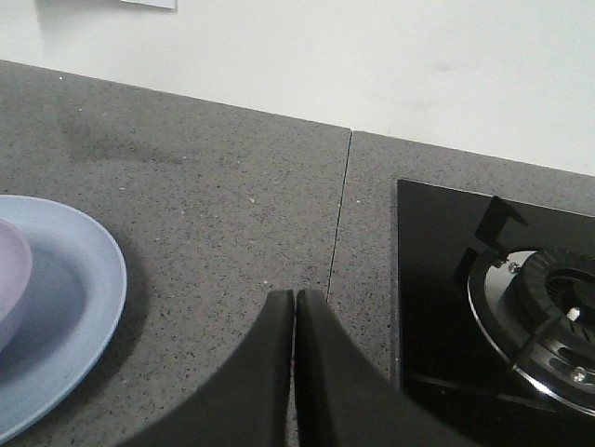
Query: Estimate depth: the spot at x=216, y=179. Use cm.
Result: Its depth is about 48.4 cm.
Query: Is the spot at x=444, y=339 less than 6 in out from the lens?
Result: nope
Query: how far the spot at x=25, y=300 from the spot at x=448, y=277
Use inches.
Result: approx 12.6 in
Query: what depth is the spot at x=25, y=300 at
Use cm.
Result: That's 27.9 cm.
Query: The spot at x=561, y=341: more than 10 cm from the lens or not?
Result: yep
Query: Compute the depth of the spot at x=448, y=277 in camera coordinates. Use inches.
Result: Its depth is about 15.9 in.
